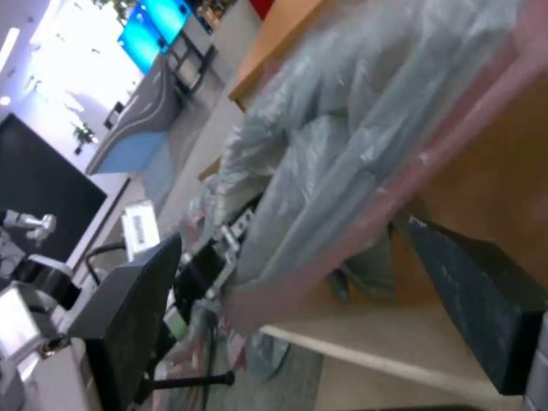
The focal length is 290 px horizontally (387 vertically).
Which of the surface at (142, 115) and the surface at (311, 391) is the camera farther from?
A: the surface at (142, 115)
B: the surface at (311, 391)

A

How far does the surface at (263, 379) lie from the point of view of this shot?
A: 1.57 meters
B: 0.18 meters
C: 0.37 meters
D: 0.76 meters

D

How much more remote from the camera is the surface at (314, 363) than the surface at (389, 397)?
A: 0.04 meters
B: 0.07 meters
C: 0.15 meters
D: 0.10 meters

C

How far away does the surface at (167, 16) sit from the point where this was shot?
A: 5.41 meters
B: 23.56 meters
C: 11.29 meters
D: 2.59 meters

A

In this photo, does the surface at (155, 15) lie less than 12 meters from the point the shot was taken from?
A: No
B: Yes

B

